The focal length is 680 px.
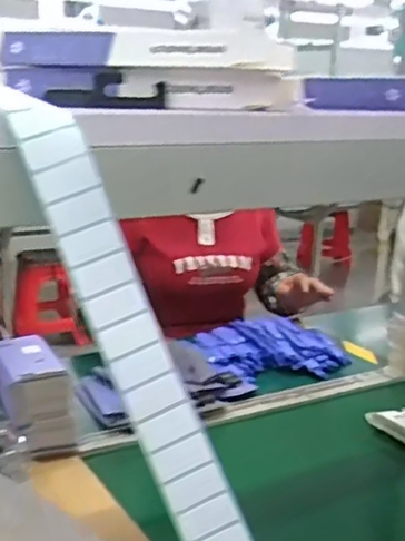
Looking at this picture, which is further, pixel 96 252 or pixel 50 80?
pixel 50 80

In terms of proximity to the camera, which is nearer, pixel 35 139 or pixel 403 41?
pixel 35 139

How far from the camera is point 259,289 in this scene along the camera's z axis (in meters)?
1.579

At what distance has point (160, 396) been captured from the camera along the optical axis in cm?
34.4

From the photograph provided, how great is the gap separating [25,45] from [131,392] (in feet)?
0.909

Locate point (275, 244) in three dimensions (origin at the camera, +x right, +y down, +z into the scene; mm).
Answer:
(161, -57, 1545)

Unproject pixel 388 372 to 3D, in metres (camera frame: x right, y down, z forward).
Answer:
(0.327, 0.181, 1.218)

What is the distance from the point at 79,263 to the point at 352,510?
2.776ft

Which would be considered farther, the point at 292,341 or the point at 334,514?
the point at 292,341

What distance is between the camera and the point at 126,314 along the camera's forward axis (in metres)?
0.345

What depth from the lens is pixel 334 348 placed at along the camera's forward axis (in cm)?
124.7

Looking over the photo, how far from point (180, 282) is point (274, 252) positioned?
0.863 ft

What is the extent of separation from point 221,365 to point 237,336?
0.357 feet

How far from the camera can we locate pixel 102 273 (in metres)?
0.342

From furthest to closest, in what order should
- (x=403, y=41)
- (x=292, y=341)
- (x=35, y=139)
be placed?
1. (x=292, y=341)
2. (x=403, y=41)
3. (x=35, y=139)

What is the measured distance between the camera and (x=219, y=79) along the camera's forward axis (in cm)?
44.8

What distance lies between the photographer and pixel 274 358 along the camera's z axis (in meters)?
1.192

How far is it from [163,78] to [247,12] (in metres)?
0.124

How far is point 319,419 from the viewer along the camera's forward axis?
1.034m

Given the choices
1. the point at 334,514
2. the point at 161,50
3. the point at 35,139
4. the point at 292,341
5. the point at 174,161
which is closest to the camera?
the point at 35,139

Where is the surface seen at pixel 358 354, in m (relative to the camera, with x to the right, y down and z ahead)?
(0.299, 0.163, 1.328)

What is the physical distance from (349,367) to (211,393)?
13.32 inches

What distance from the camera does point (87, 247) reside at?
341mm
